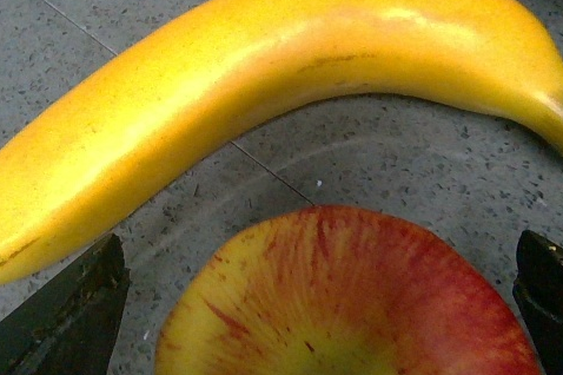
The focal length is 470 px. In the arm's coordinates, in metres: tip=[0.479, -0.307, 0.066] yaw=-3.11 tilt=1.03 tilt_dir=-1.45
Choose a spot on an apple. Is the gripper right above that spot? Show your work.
Apple: at (363, 323)
Where the gripper would land: (309, 239)
Error right in the picture ≈ 0.009 m
Error up in the picture ≈ -0.020 m
Picture right, in the arm's axes = (cos(yaw), sin(yaw)) = (cos(-3.11), sin(-3.11)) = (-1.000, -0.032)
Picture up, in the arm's axes = (-sin(yaw), cos(yaw)) = (0.032, -1.000)
Move = error right × picture right + error up × picture up = 0.009 × (-1.000, -0.032) + (-0.020) × (0.032, -1.000) = (-0.010, 0.020) m
New position = tip + move = (0.479, -0.307) + (-0.010, 0.020) = (0.469, -0.287) m
Distance to move = √((-0.010)² + 0.020²) = 0.022 m
Lined up (within 0.02 m)? 0.022 ≥ 0.02, so no
